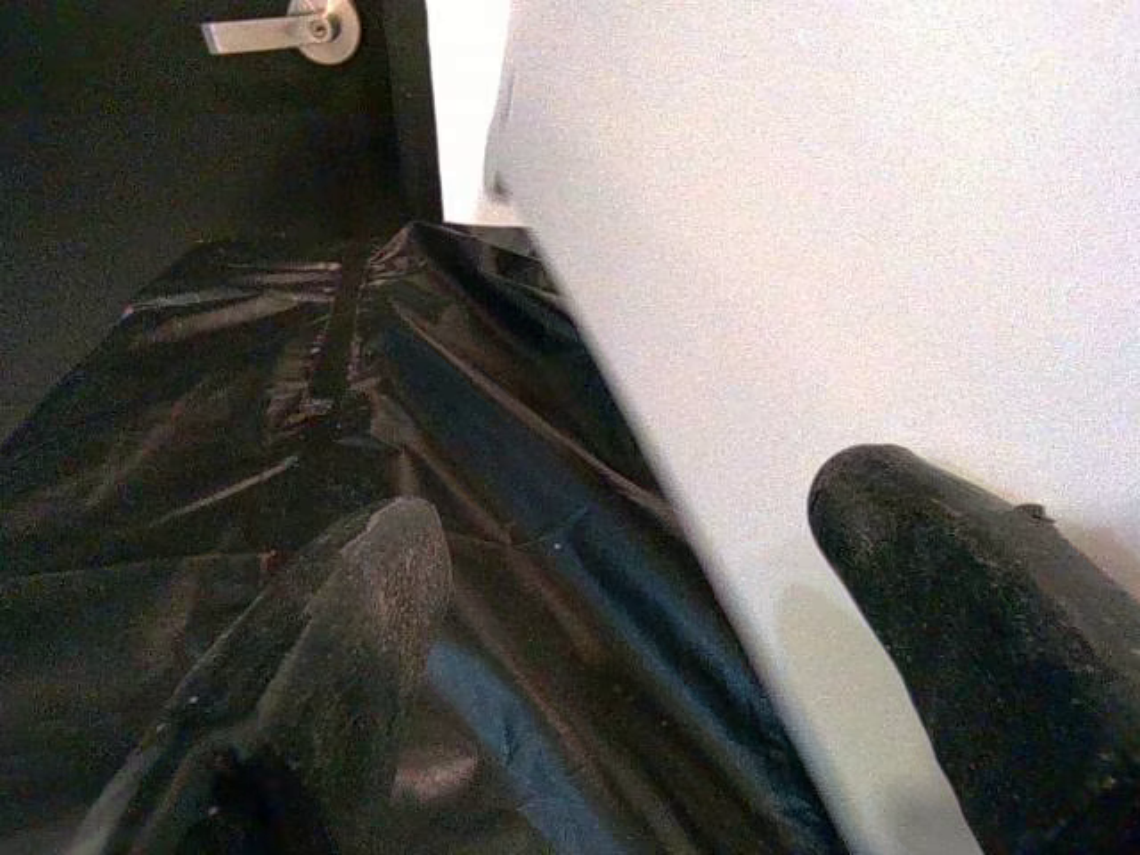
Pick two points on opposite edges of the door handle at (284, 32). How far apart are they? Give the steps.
Real span ~ 13.0 cm
Edges: (203, 32), (360, 32)
Span in pixels = 360 - 203 = 157 px
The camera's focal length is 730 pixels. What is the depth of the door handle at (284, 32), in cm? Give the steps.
Distance from the camera = focal length * real span / span in pixels = 730 * 13.0 / 157 = 60.4 cm
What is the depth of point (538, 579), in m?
0.257
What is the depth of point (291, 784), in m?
0.062
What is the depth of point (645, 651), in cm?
23.0
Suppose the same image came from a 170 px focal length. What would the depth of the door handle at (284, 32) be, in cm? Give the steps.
Distance from the camera = focal length * real span / span in pixels = 170 * 13.0 / 157 = 14.1 cm
